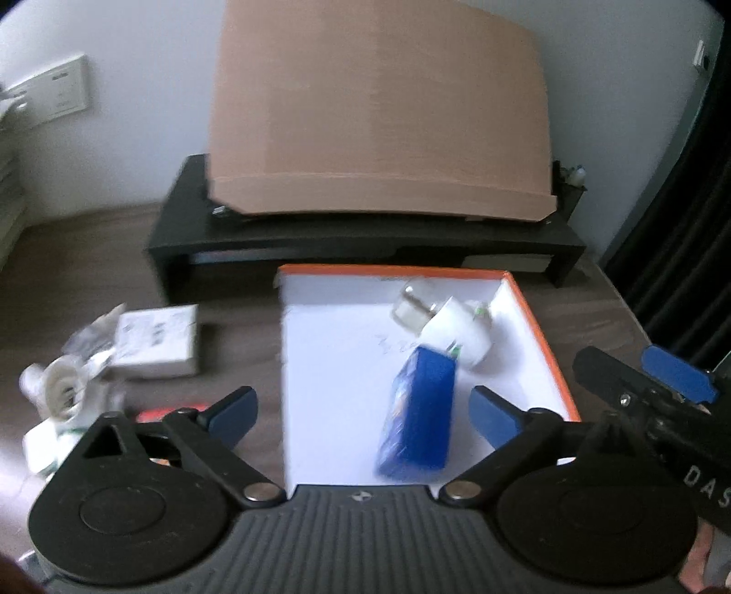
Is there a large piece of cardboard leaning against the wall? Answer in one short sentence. Yes, a large piece of cardboard is leaning against the wall.
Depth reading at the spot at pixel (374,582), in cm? 3.8 cm
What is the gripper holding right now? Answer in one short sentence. The gripper is open and isn't holding anything.
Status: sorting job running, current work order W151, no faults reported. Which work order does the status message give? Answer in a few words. Work order W151
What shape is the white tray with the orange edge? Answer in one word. Rectangular
